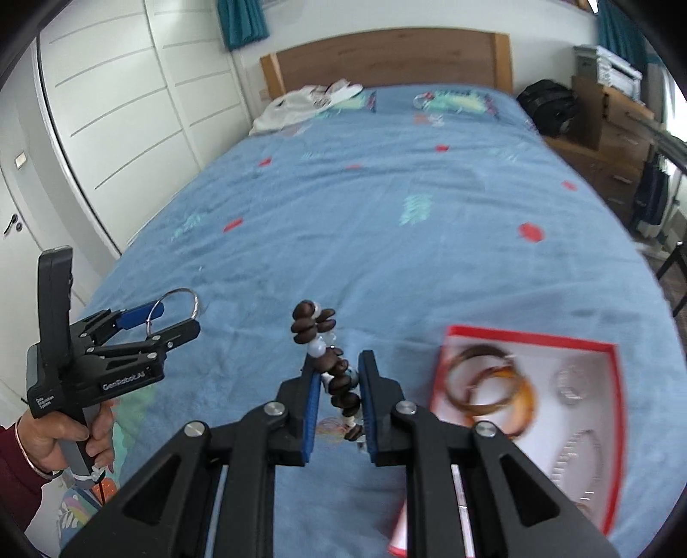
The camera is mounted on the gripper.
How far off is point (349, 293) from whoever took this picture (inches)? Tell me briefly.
It's 12.5 inches away.
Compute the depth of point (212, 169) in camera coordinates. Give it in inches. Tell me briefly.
Its depth is about 35.3 inches.
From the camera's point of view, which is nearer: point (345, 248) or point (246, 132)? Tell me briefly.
Point (345, 248) is in front.
